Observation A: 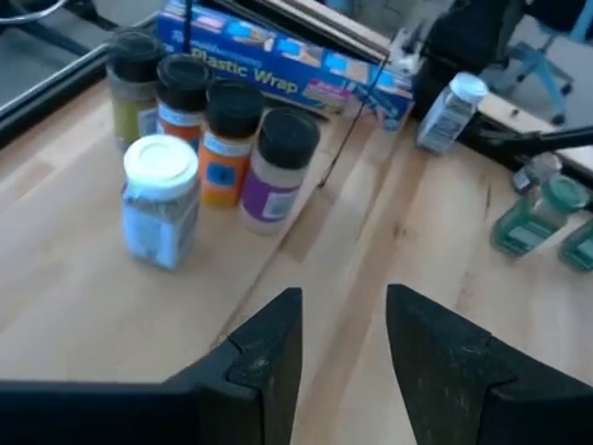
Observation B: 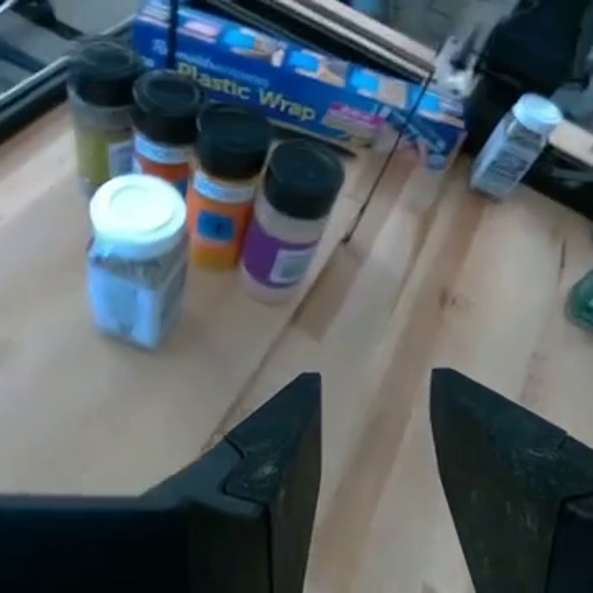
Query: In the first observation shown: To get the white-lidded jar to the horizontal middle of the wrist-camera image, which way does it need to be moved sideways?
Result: right
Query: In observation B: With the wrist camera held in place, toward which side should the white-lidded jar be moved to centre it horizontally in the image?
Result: right
